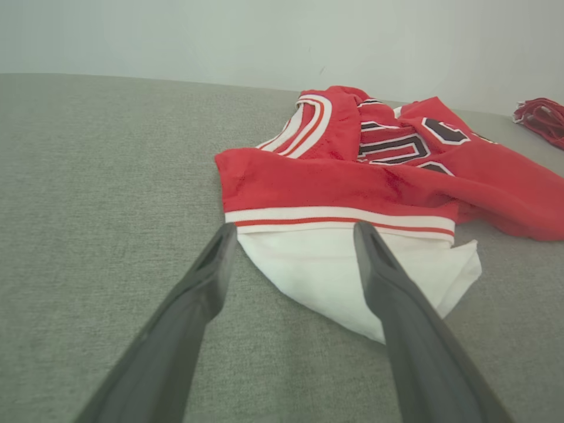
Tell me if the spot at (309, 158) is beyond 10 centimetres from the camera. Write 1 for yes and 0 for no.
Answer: 1
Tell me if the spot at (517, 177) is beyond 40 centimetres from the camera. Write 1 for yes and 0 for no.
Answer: 0
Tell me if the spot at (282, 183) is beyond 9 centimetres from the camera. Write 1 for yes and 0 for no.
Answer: 1
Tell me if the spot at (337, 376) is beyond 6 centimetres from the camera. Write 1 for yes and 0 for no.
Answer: 1
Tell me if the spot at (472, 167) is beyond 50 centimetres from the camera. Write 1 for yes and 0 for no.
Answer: 0
